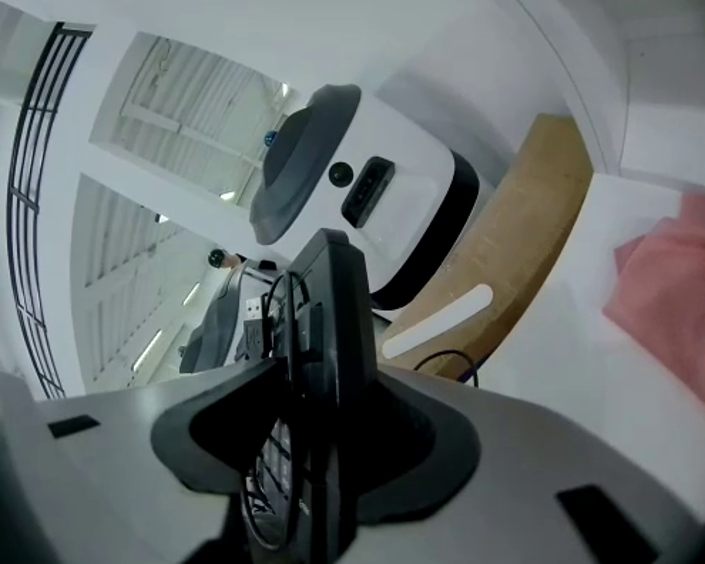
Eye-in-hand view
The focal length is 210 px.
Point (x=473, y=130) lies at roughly 50.9 cm from the camera.
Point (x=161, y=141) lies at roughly 142.3 cm from the camera.
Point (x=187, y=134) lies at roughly 171.4 cm from the camera.
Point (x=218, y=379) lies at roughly 7.1 cm from the camera.
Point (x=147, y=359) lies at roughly 244.9 cm from the camera.
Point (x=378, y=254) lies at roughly 51.0 cm from the camera.
